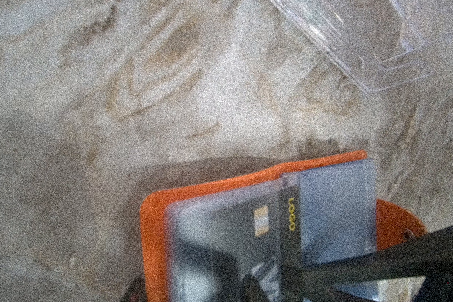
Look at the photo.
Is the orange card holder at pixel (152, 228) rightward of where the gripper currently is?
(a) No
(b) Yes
(a)
